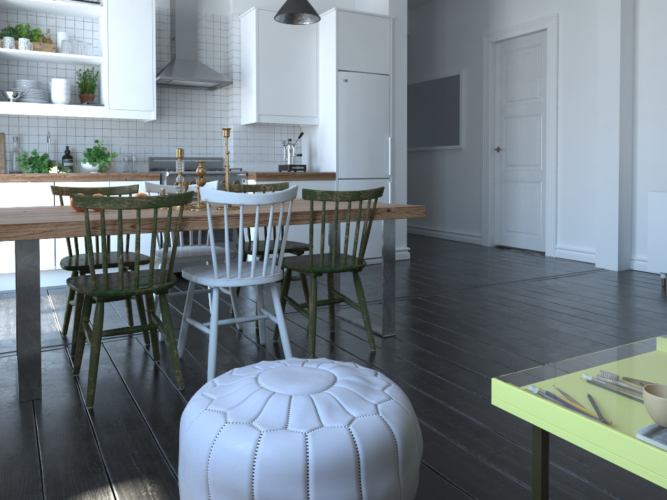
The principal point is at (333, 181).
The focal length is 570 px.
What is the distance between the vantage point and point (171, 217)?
7.82 feet

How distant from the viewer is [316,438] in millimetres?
1225

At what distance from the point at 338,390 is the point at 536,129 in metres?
5.31

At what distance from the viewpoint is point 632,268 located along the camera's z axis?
513 cm

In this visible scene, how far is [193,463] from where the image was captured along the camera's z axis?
50.2 inches

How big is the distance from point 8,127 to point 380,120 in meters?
3.19

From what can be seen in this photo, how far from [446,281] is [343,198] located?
2232 millimetres

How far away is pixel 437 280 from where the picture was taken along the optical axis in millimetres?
4649

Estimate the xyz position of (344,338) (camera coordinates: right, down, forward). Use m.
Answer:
(0.06, 0.85, 3.09)

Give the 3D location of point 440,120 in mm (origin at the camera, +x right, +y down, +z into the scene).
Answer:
(1375, -782, 7363)

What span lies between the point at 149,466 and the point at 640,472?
1377mm

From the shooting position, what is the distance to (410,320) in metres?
3.45

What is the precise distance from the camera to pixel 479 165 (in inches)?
268

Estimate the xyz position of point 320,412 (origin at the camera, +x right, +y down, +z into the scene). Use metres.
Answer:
(-0.03, 0.53, 1.31)

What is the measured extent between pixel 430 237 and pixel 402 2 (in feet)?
10.5

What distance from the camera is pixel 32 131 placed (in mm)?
4762

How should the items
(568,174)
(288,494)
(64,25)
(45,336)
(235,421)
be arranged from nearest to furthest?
1. (288,494)
2. (235,421)
3. (45,336)
4. (64,25)
5. (568,174)

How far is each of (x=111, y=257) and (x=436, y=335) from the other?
1.80 m

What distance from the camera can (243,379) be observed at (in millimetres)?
1466

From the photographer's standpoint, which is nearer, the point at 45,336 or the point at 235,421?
the point at 235,421

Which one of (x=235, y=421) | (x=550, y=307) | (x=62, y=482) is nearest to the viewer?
(x=235, y=421)

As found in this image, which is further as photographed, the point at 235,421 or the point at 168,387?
the point at 168,387

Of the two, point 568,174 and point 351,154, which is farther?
point 568,174
